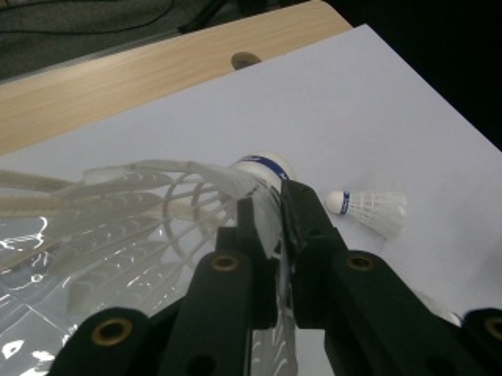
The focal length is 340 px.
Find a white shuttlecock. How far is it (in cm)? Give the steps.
Position in the image: (377, 207)
Edge pixels: (336, 214), (405, 214)
Apparent size = 405 − 336 = 69 px
Real size ≈ 6.9 cm
Depth = focal length × real size ÷ apparent size = 340 × 6.9 ÷ 69 = 34.0 cm
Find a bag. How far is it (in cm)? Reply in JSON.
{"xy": [40, 249], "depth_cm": 27.9}
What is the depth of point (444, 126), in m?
0.508
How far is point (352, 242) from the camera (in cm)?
37.6
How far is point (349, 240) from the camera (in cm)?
37.6
